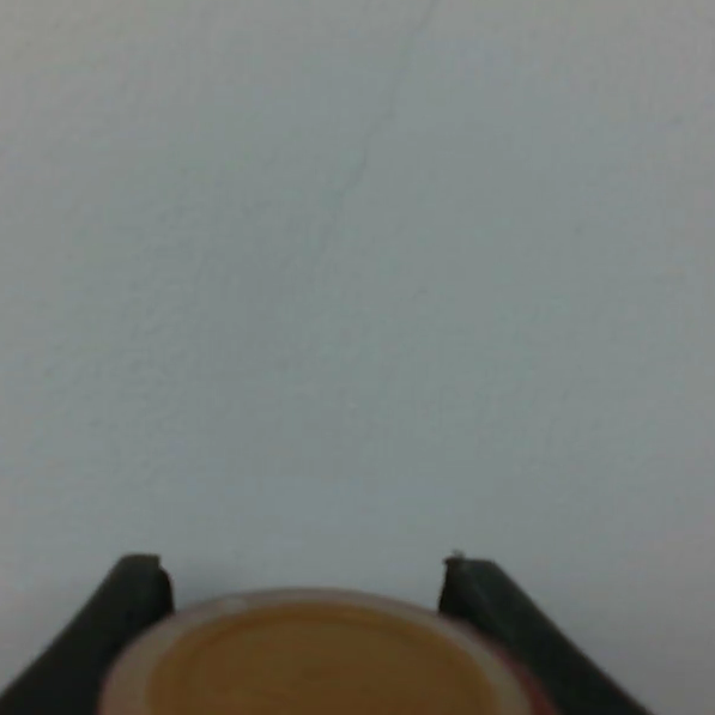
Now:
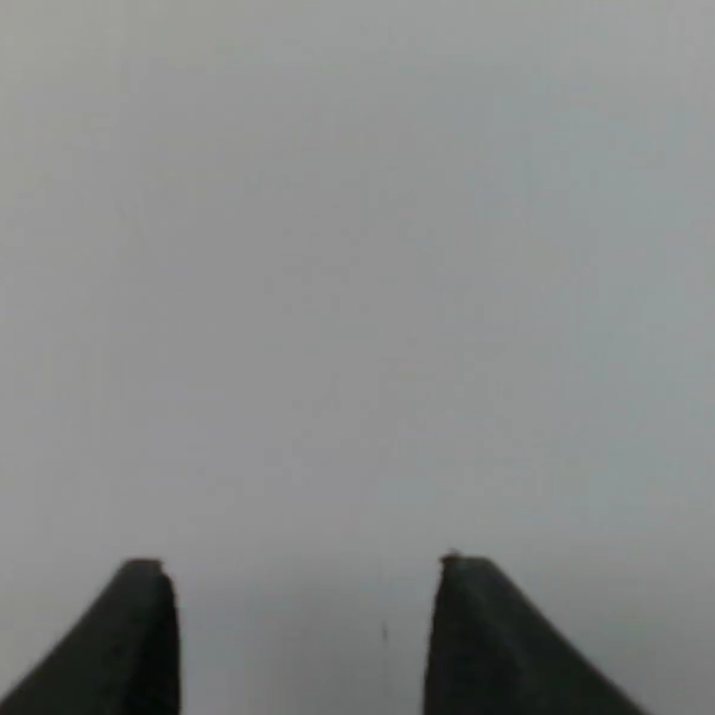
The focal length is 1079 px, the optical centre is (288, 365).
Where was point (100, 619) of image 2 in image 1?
on the gripper
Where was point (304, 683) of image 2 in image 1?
out of view
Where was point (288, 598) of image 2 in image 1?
out of view
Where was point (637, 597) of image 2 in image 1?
out of view
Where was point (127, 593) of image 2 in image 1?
on the gripper
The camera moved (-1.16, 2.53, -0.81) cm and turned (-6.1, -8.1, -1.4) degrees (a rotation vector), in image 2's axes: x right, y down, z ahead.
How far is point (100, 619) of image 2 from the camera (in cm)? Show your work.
In image 1: it moves with the camera, so can't triangulate
Depth ≈ 9.8 cm
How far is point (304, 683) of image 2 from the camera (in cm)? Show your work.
In image 1: out of view, so can't triangulate
Depth ≈ 17.8 cm
